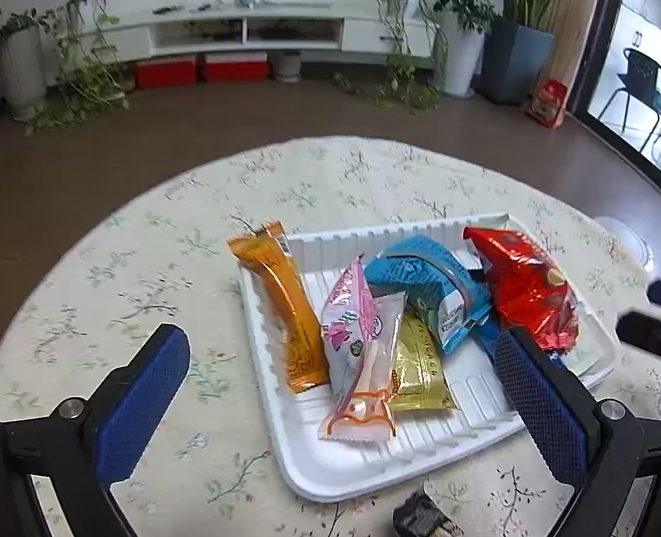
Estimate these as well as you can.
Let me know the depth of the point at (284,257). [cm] 24.4 centimeters
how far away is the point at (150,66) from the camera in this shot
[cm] 156.2 centimeters
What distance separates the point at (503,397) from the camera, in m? 0.228 meters
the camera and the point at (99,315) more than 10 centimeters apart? Yes
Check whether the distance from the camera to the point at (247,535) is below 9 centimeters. No
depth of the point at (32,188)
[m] 1.061 meters
